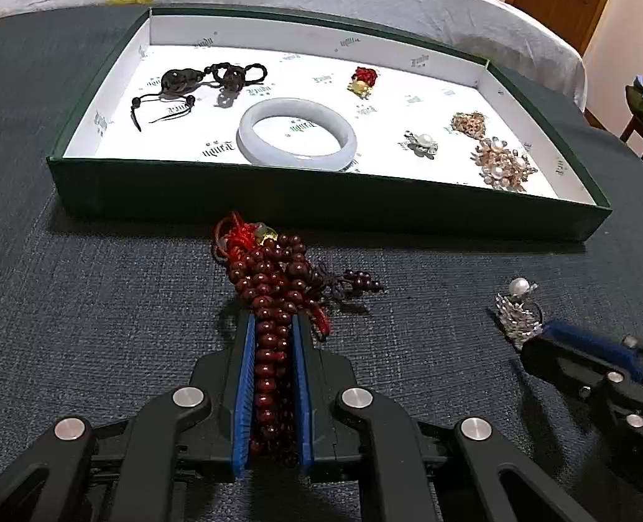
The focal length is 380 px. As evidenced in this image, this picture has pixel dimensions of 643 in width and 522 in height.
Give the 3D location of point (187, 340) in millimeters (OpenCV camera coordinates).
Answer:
(-48, 29, 131)

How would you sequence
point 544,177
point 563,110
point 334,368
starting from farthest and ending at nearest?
point 563,110, point 544,177, point 334,368

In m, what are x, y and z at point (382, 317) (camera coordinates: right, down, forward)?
(0.025, 0.023, 0.158)

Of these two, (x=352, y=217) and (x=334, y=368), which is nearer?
(x=334, y=368)

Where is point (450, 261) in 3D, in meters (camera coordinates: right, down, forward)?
(0.066, 0.001, 0.187)

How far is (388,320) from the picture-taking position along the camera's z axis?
6.19 inches

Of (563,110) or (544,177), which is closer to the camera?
(544,177)

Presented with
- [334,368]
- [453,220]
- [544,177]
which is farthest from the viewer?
[544,177]

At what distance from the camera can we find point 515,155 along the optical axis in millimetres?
239

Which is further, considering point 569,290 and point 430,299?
point 569,290

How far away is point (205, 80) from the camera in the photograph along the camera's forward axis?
0.238 metres

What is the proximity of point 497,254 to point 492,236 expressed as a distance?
0.011 m

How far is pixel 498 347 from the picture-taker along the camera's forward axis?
0.162 m

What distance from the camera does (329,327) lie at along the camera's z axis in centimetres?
14.2

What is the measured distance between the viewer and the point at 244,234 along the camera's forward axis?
0.495 feet

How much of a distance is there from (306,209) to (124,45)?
17.5cm

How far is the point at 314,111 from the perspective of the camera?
0.748ft

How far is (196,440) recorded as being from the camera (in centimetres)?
6.9

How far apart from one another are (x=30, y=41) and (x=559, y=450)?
1.665 feet

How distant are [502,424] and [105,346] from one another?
0.524 ft

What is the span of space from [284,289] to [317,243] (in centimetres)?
5.0

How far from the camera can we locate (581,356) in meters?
0.130

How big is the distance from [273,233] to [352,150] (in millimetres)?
77
